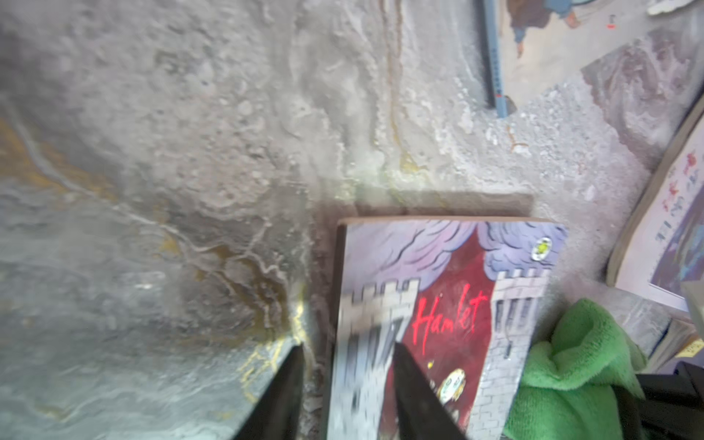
Identify the one nearer the gripper fingertips: the book at 441,283 or the green cloth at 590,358.
The book
